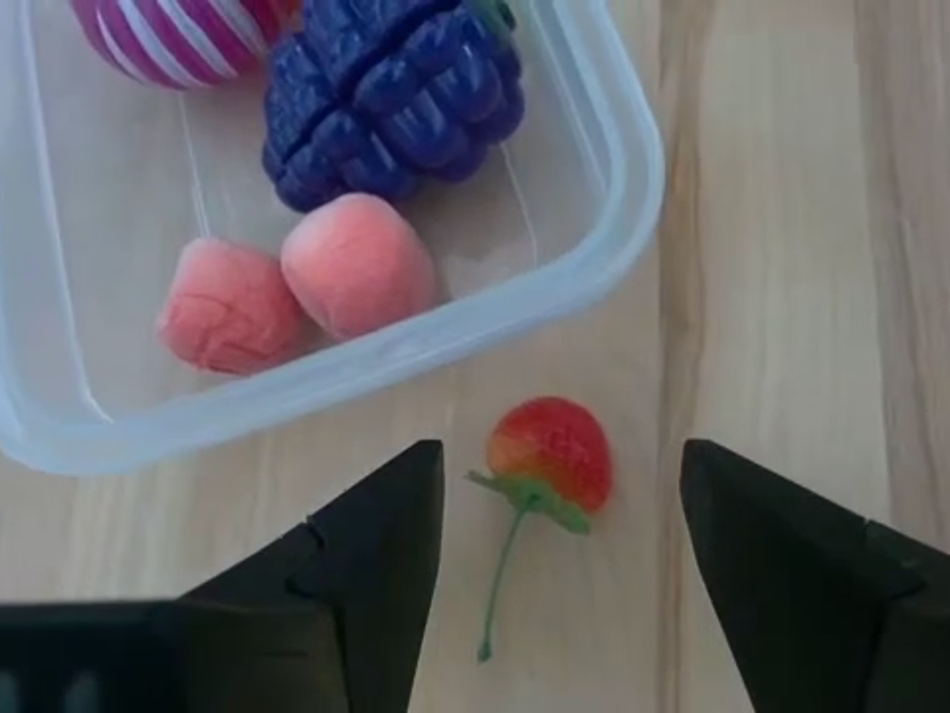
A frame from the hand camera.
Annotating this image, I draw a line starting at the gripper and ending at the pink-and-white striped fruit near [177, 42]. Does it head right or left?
Left.

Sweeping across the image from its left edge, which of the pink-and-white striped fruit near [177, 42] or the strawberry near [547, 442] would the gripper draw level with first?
The pink-and-white striped fruit.

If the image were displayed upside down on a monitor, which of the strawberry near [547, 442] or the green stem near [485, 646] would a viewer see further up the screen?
The green stem.

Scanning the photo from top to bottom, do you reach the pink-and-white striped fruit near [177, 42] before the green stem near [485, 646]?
Yes.

